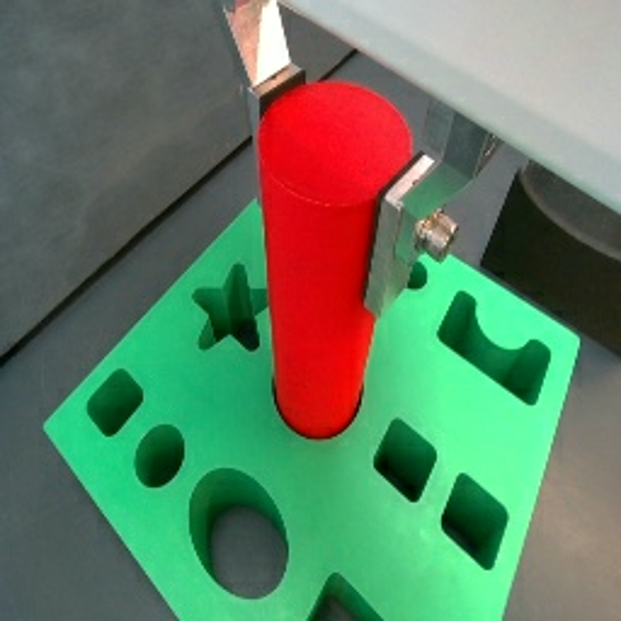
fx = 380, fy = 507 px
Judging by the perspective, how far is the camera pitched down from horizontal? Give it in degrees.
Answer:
53°
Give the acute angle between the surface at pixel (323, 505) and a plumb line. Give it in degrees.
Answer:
89°
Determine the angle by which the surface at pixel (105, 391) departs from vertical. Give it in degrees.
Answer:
5°
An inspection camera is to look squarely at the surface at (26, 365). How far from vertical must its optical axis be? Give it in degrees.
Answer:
0°
